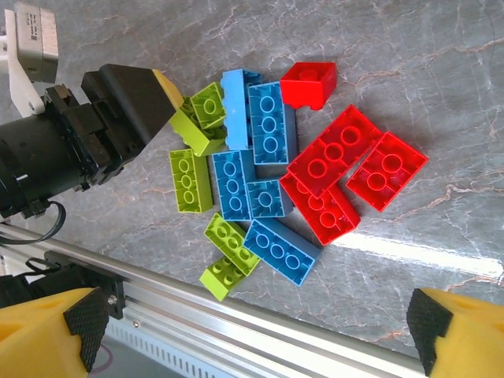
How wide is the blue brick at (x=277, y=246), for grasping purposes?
3.6 cm.
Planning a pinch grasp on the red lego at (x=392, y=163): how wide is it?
3.1 cm.
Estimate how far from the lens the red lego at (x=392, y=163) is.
20.8 cm.
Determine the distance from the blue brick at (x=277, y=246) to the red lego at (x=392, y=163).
11.6 cm.
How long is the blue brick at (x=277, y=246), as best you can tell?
6.4 cm.
